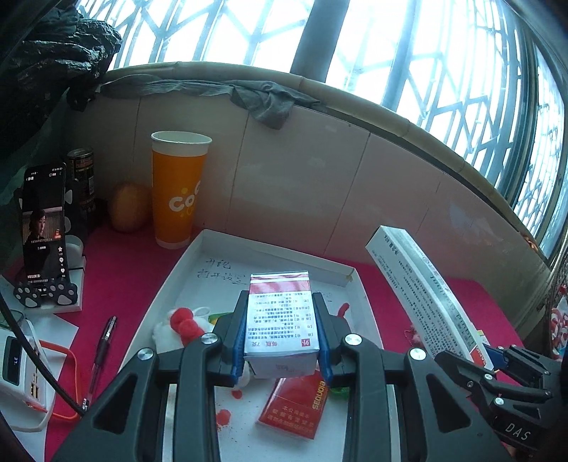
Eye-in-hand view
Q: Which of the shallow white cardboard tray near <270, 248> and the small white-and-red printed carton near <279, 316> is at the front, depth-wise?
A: The small white-and-red printed carton
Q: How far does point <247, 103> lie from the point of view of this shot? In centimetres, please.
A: 27.1 centimetres
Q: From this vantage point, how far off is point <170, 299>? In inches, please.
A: 8.8 inches
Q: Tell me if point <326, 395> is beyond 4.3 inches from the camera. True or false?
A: True
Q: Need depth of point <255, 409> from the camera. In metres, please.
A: 0.160 metres
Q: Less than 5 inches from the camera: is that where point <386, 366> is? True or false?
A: True
